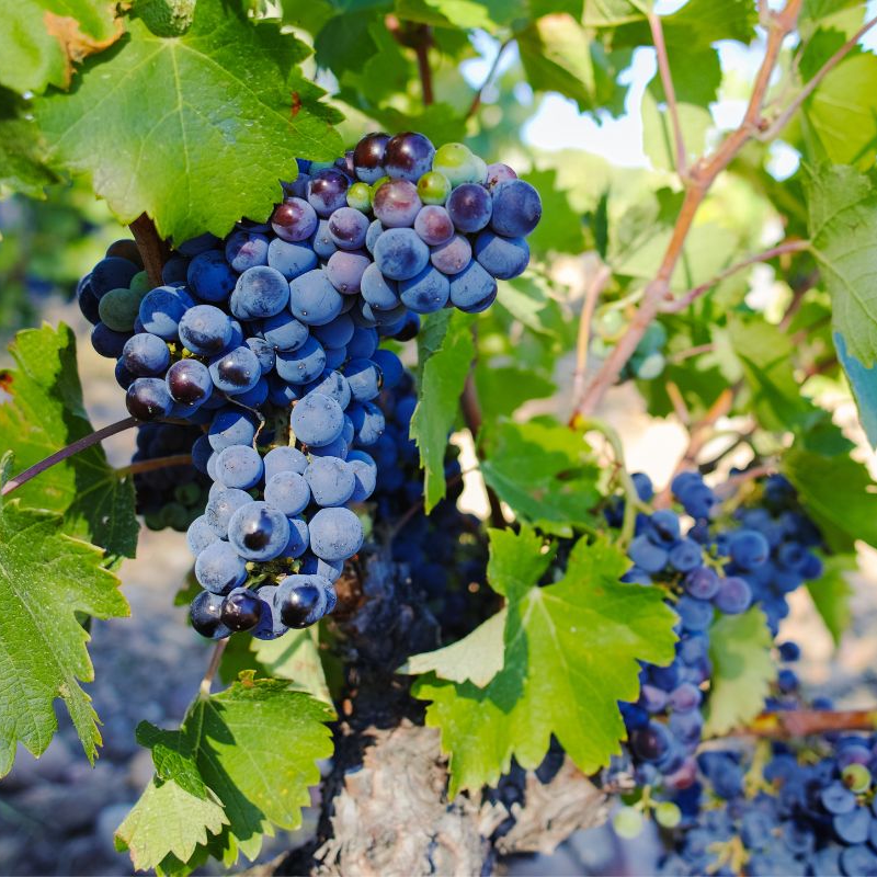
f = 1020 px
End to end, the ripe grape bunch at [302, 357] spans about 5 inches.
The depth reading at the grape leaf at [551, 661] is 13 inches.
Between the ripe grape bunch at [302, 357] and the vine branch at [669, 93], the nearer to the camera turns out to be the ripe grape bunch.
